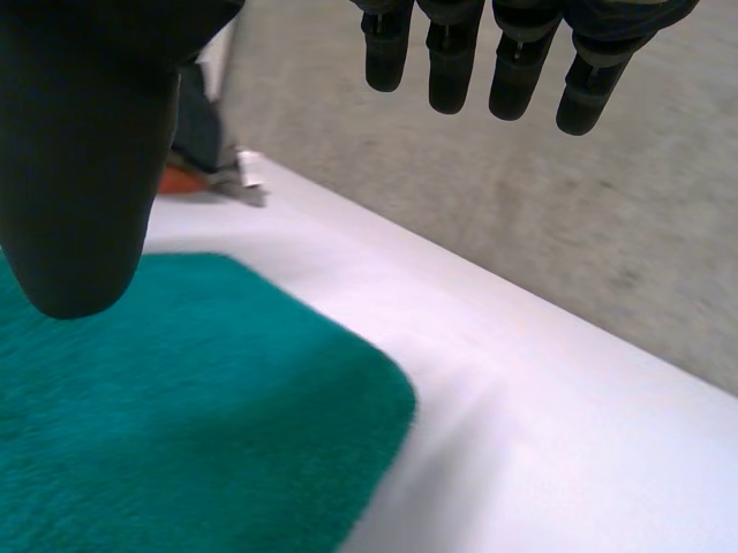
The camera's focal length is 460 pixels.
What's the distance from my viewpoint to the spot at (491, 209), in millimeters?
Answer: 643 mm.
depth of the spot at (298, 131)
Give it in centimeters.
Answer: 80.6 cm.
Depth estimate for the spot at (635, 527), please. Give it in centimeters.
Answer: 25.4 cm.
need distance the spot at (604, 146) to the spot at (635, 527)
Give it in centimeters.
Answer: 44.8 cm.
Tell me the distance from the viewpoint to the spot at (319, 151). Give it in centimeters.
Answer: 78.7 cm.
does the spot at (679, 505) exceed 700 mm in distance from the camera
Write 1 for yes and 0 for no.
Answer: 0
